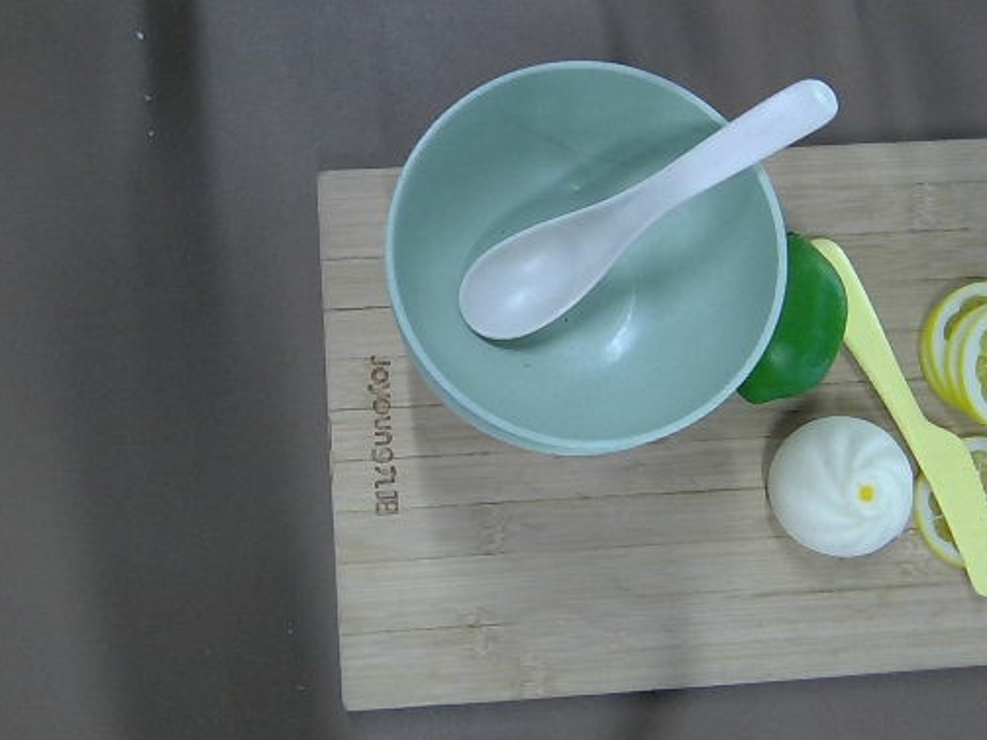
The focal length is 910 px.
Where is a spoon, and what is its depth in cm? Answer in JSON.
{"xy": [532, 275], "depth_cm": 34.2}
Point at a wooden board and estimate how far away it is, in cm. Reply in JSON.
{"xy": [511, 574], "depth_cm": 40.0}
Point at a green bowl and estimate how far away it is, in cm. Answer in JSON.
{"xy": [550, 138], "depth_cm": 34.4}
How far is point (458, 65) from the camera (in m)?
0.427
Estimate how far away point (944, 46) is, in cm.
43.6
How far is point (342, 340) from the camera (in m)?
0.404
